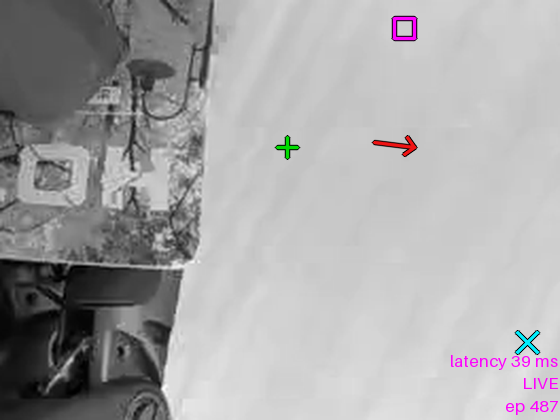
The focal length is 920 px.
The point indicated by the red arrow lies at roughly 0.260 metres from the camera.
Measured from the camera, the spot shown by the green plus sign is 0.247 metres away.
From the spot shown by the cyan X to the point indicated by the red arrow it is 0.070 metres.
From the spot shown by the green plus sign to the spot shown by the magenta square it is 0.044 metres.
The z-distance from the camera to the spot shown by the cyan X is 0.285 metres.
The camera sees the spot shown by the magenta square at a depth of 0.252 metres.
